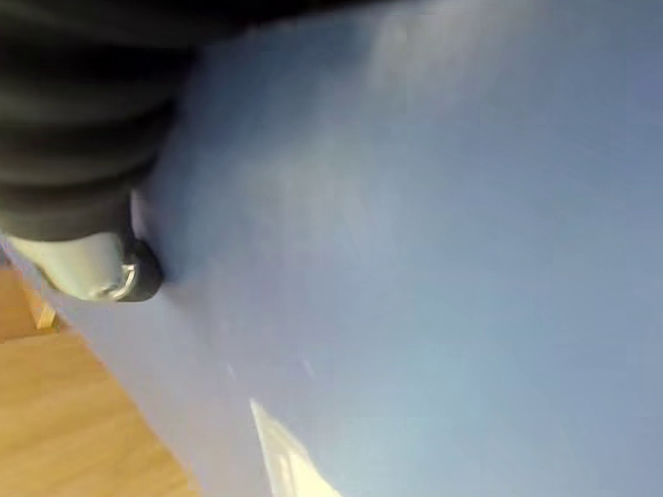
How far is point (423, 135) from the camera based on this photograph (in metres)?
0.057

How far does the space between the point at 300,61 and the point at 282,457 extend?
0.326 feet

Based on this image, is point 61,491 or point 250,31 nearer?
point 250,31

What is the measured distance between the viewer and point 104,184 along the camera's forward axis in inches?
2.75

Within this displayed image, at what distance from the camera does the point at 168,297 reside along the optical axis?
0.361 ft

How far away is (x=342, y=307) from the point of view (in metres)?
0.068

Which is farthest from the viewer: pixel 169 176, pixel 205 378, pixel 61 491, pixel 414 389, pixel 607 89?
pixel 61 491

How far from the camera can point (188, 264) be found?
9.6 centimetres

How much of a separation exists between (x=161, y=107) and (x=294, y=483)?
10.6cm

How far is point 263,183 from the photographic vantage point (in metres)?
0.070

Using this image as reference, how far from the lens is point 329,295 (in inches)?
2.69

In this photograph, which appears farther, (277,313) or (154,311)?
(154,311)

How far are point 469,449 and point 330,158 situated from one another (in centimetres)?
5.8

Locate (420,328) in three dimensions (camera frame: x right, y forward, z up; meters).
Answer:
(0.015, 0.060, -0.014)

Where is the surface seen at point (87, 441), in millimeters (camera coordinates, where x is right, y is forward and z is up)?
(-344, 466, -272)

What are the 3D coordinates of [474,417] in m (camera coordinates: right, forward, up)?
(0.025, 0.060, -0.030)

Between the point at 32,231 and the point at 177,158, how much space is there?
0.108ft

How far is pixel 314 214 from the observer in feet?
0.213

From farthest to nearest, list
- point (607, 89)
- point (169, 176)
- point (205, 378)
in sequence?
point (205, 378) > point (169, 176) > point (607, 89)

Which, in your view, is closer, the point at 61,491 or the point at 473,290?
the point at 473,290

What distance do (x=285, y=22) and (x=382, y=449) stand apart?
0.084m

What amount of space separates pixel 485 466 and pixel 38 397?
1.993 feet

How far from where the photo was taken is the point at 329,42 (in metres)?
0.057
